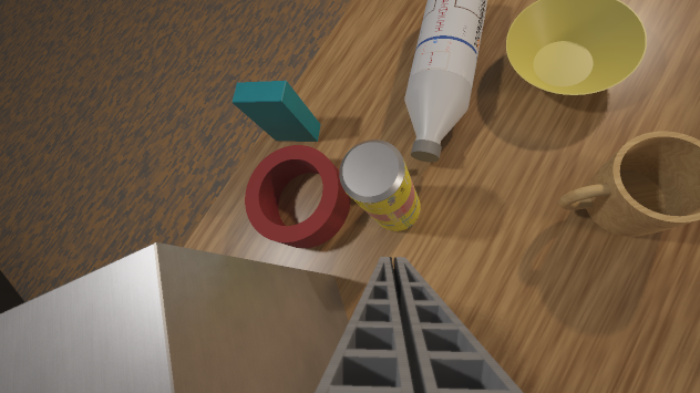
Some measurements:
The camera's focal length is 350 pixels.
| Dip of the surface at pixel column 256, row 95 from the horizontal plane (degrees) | 2 |
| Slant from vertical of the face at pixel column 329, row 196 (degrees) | 90 |
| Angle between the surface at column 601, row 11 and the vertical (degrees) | 39 |
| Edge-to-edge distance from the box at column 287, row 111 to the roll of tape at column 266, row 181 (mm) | 25 |
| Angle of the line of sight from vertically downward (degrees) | 22 |
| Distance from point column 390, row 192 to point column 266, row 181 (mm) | 189 |
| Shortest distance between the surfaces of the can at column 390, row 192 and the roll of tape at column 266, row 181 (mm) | 28 |
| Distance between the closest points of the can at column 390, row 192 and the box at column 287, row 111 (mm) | 109 |
